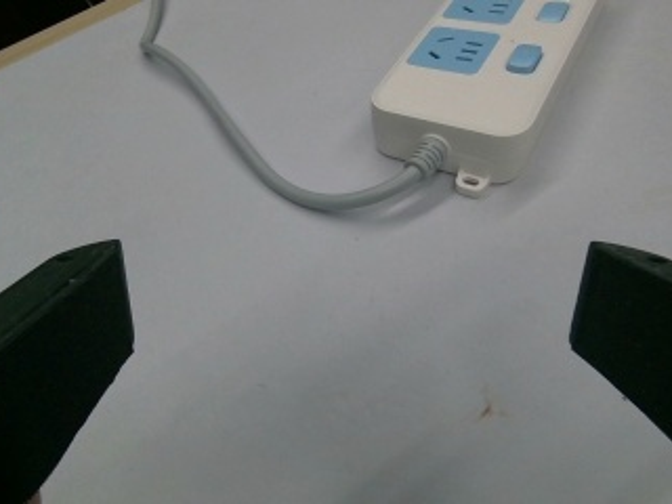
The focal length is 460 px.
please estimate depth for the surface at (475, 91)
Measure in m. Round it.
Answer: 0.20 m
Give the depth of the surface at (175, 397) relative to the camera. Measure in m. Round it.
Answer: 0.17 m
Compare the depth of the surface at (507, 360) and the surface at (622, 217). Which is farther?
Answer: The surface at (622, 217)
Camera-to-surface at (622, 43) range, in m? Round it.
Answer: 0.24 m
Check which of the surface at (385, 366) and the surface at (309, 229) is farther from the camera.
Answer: The surface at (309, 229)
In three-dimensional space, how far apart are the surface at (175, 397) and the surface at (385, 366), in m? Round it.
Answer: 0.08 m
